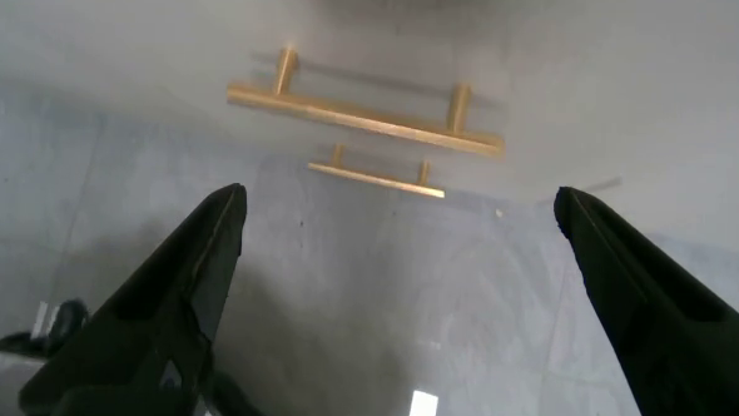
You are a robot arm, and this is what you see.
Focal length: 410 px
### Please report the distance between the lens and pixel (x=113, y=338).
2.9 in

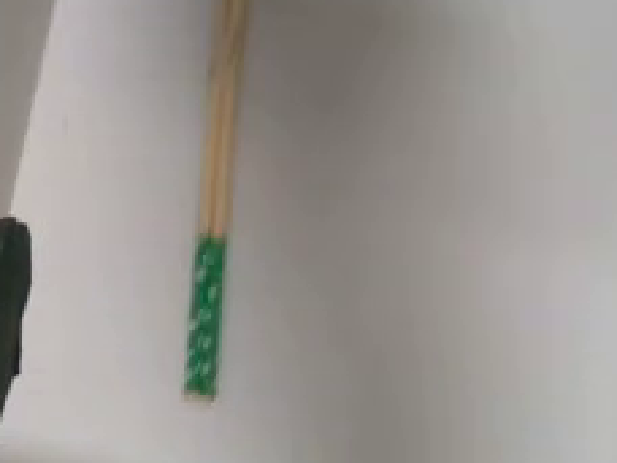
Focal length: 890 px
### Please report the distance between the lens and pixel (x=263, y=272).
16.3 in

